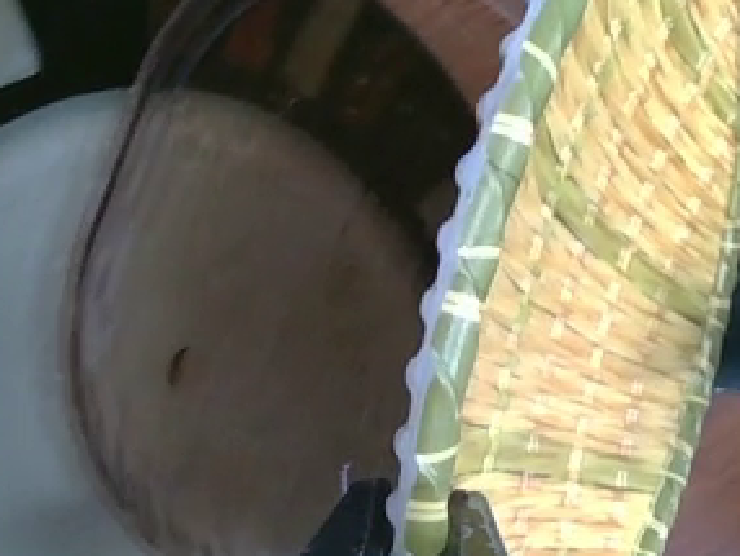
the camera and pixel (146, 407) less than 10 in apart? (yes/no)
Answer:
yes
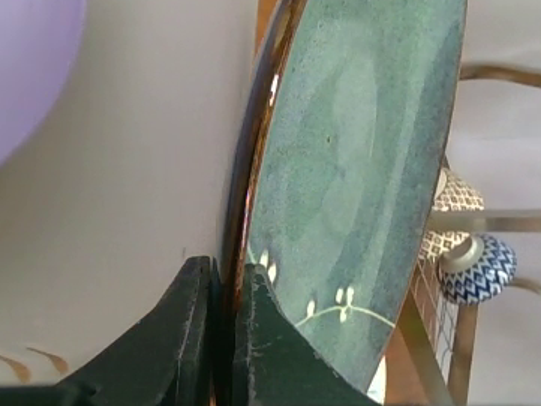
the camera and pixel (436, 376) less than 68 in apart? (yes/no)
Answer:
yes
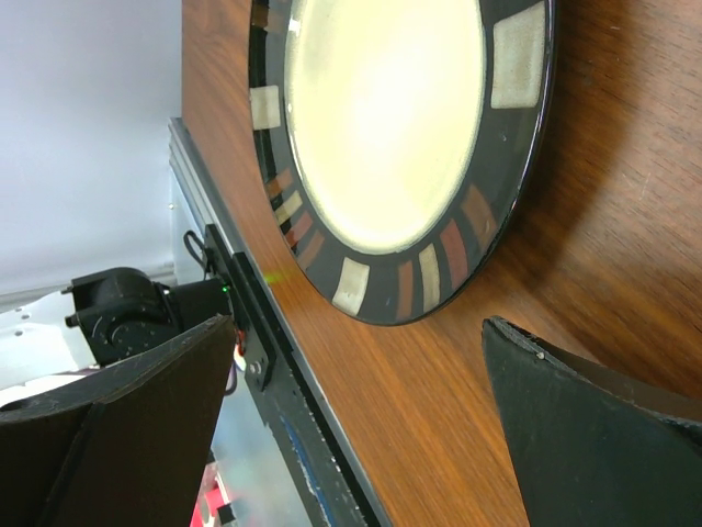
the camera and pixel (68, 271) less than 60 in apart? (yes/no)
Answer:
yes
